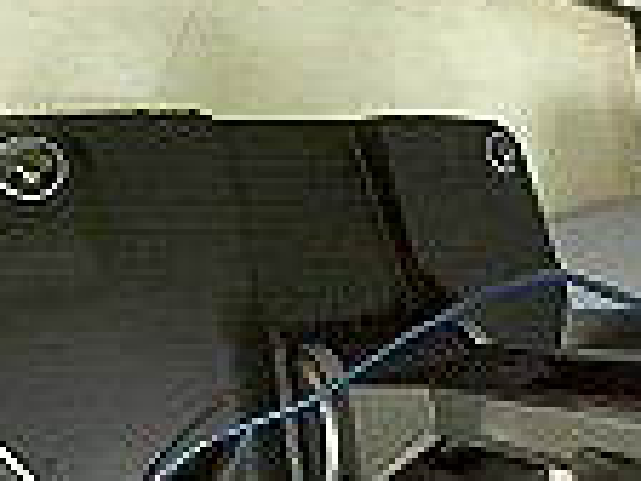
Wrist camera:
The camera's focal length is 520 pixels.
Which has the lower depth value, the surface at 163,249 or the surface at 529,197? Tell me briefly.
Closer: the surface at 163,249
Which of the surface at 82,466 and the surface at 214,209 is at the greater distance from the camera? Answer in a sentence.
The surface at 214,209 is the more distant one.
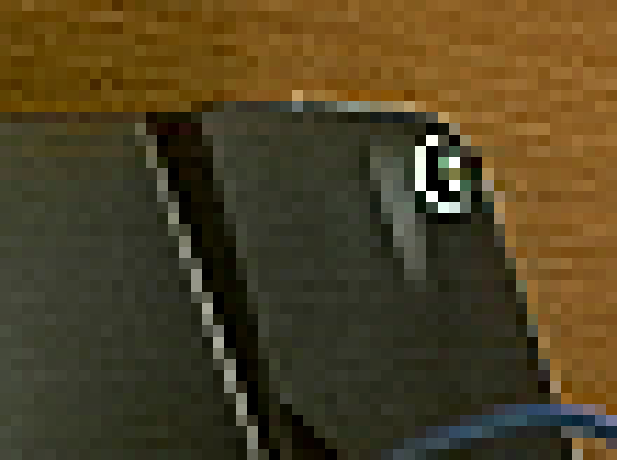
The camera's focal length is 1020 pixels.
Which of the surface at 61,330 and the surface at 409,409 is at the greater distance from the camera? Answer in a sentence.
The surface at 409,409 is the more distant one.
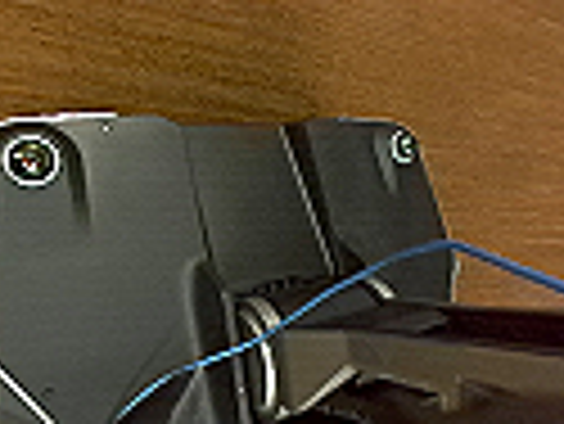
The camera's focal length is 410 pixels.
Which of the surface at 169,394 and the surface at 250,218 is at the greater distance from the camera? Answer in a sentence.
The surface at 250,218 is the more distant one.
